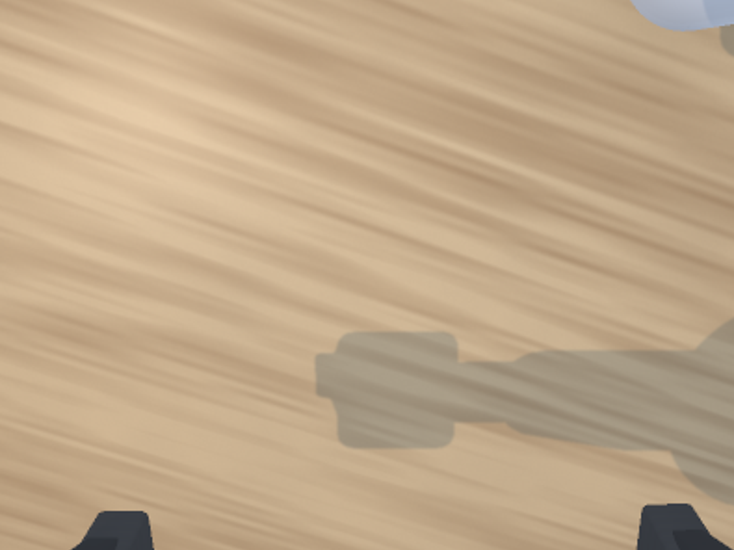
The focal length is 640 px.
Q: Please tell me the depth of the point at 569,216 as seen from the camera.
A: About 17.9 cm.
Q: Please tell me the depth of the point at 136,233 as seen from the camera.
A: About 18.8 cm.
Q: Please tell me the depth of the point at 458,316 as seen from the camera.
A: About 19.0 cm.
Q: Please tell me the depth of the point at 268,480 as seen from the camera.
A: About 21.0 cm.
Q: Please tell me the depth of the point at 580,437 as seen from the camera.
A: About 20.0 cm.
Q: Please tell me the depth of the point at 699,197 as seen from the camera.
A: About 17.6 cm.
